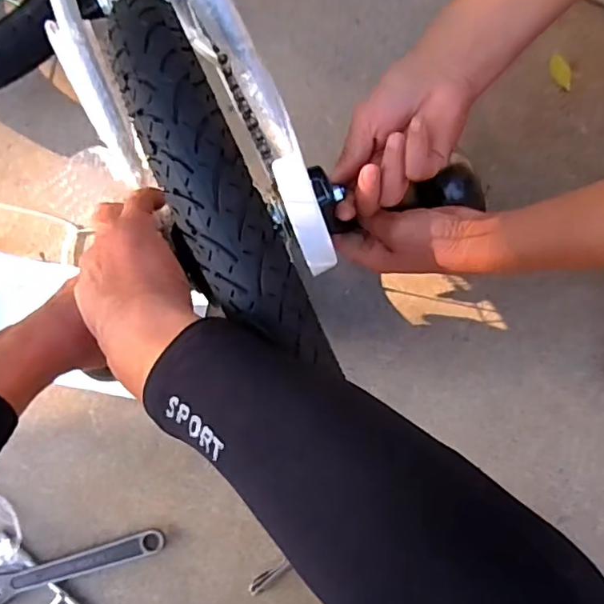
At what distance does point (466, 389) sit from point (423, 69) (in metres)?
0.32

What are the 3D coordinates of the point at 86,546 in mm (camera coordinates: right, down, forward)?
(-234, 268, 588)

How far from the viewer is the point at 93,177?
399mm

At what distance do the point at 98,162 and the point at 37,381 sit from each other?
0.515 feet

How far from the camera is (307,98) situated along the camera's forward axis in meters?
0.65

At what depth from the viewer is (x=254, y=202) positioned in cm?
29.3

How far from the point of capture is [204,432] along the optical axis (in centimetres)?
24.1

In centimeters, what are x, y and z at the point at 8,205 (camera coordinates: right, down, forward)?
(-34.4, -11.0, 68.5)

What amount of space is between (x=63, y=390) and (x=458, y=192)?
1.537 feet

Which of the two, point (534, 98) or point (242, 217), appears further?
point (534, 98)

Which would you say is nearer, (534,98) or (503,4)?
(503,4)

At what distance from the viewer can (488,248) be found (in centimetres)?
41.9

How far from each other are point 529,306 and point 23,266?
1.878 feet

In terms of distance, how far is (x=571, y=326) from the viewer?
0.57 meters

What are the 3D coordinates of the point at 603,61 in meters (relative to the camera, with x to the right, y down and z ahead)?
(0.330, -0.259, 0.623)

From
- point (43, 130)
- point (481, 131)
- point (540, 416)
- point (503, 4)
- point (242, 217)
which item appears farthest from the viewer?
point (43, 130)

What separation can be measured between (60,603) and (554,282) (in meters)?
0.63

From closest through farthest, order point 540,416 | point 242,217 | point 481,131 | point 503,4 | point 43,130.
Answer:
point 242,217, point 503,4, point 540,416, point 481,131, point 43,130

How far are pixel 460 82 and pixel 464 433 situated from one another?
0.34 metres

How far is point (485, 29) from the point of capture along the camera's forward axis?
405mm

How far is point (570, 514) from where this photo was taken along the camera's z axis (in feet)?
1.77

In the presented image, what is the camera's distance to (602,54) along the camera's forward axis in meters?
0.62

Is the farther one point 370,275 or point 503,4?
point 370,275
